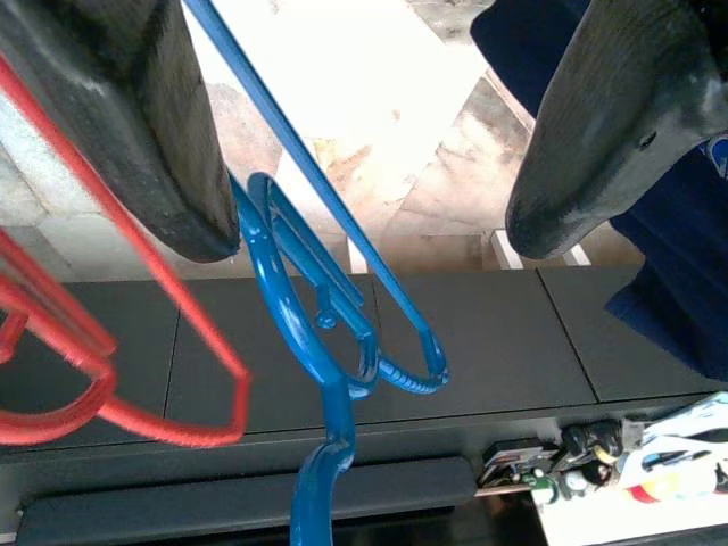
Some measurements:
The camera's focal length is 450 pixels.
1. Tell me how far into the scene the spot at pixel (x=365, y=85) sits, measured from the camera. Report lengths in mm.
853mm
2. Tell me how far into the scene the spot at pixel (x=618, y=65) sits, measured from the camera. Report lengths in mm.
62mm
3. Tell me how far into the scene the spot at pixel (x=655, y=137) sits, measured from the camera. Report lengths in mm.
62mm
4. Tell me how far into the scene the spot at pixel (x=63, y=261) sits, measured from the camera. Report lengths in mm.
1104mm
5. Tell me how far into the scene the spot at pixel (x=701, y=526) sits, measured from the camera. Report lengths in mm.
1103mm
6. Tell me how far into the scene the spot at pixel (x=36, y=170) sits, measured from the camera. Report lengths in mm.
895mm
7. Can you tell how far the spot at pixel (x=611, y=367) is from the camera, in mm?
890mm
8. Estimate, in the real 3D scene, the distance from the spot at pixel (x=63, y=261) to the spot at pixel (x=655, y=137). Report lengths in mm.
1307mm
